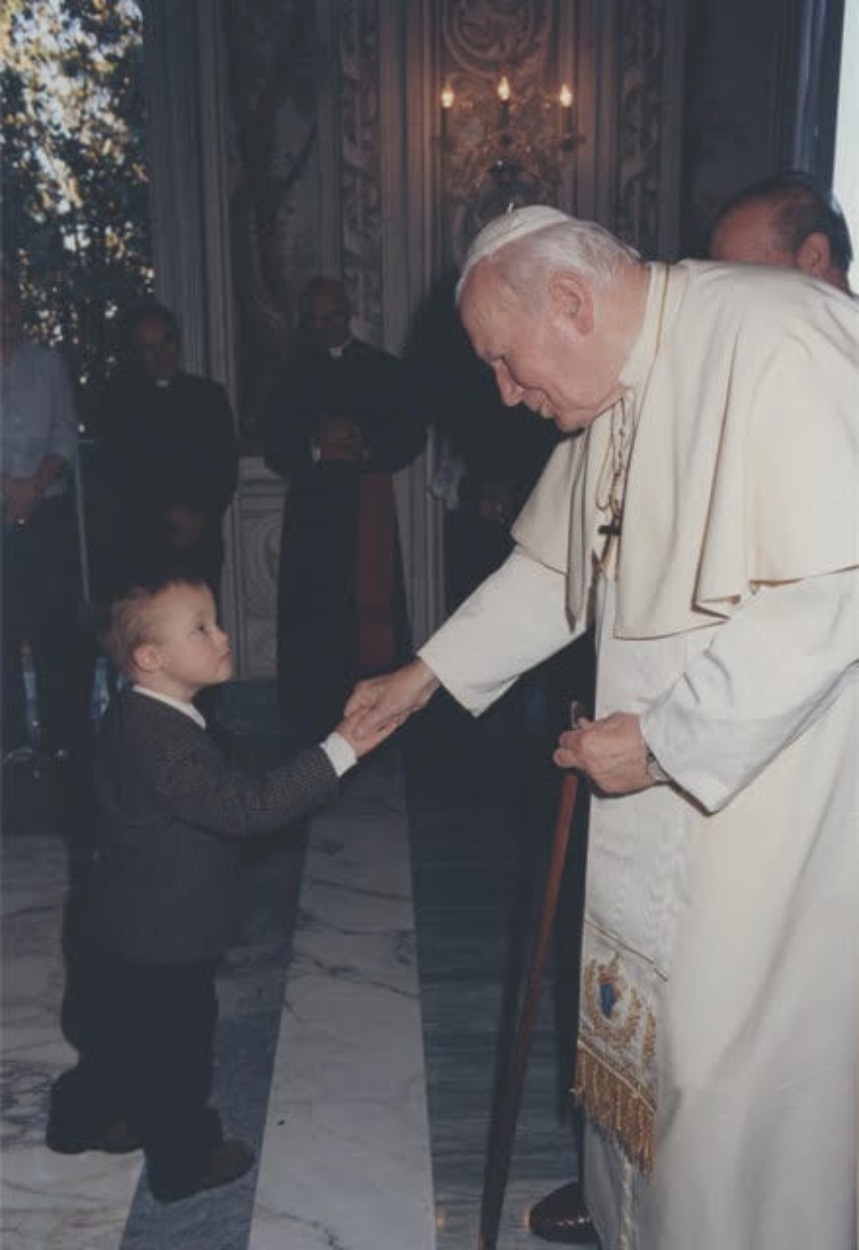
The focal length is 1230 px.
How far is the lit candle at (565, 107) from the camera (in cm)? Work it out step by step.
Edge pixels: (565, 82), (565, 139)
Physical size ~ 30.0 cm
Size in pixels = 139 - 82 = 57 px
Distance = focal length * physical size / size in pixels = 1230 * 30.0 / 57 = 647.4 cm
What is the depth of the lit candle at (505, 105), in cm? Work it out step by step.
Edge pixels: (503, 75), (506, 128)
Physical size ~ 27.4 cm
Size in pixels = sqrt((506 - 503)**2 + (128 - 75)**2) = 53 px
Distance = focal length * physical size / size in pixels = 1230 * 27.4 / 53 = 635.9 cm
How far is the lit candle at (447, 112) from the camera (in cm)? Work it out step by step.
Edge pixels: (447, 82), (447, 144)
Physical size ~ 32.6 cm
Size in pixels = 144 - 82 = 62 px
Distance = focal length * physical size / size in pixels = 1230 * 32.6 / 62 = 646.7 cm
